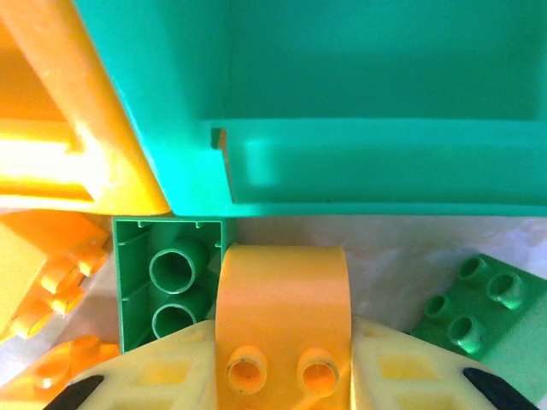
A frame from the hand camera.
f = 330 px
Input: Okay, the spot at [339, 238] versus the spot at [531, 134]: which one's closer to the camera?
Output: spot at [531, 134]
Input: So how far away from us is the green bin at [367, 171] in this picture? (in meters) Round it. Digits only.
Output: 0.07
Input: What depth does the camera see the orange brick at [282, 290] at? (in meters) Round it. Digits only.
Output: 0.08
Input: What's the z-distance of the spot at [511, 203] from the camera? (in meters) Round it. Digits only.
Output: 0.08
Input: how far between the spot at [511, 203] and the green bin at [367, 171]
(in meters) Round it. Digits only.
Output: 0.04
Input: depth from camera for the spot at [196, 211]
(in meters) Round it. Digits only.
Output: 0.08
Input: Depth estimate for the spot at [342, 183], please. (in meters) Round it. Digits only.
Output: 0.07
